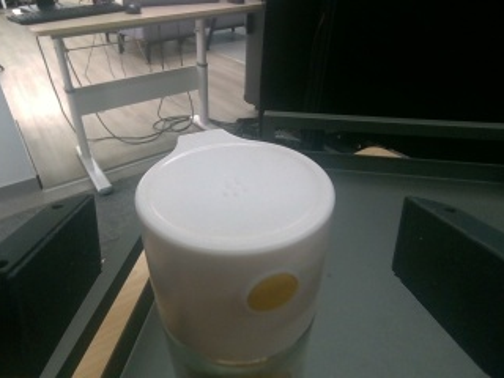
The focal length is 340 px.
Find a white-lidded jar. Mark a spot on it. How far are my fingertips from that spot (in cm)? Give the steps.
Where the fingertips would meet: pixel (246, 212), depth ≈ 11.4 cm
White-lidded jar: pixel (237, 196), depth ≈ 9.0 cm
Ahead = object depth - fingertip depth = 9.0 - 11.4 = -2.4 cm
Right of the fingertips ≈ -0.4 cm
Down from the fingertips ≈ -0.6 cm
Straight-line distance = √(ahead² + right² + down²) = √((-2.4)² + (-0.4)² + (-0.6)²) = 2.5 cm
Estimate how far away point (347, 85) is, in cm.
121.2
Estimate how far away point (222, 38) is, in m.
4.557
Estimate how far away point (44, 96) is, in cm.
300.1
